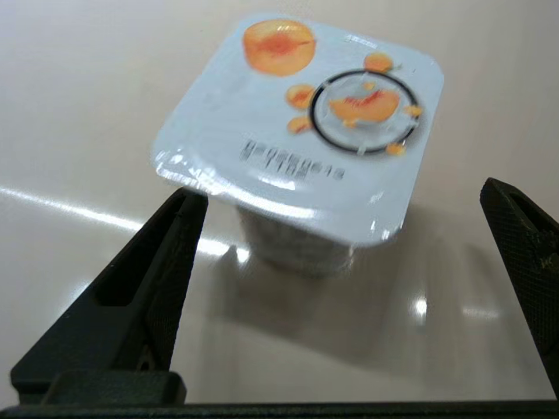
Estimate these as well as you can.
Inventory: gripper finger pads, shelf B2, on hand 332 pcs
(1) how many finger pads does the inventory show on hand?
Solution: 332 pcs
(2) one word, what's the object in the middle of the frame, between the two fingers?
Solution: Cup
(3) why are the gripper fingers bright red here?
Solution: They're black, not red.
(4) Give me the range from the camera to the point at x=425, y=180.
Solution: 15.7 centimetres.
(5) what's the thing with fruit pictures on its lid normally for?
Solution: Holding a single-serve snack
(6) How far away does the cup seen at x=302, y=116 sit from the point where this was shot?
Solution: 10.2 centimetres.
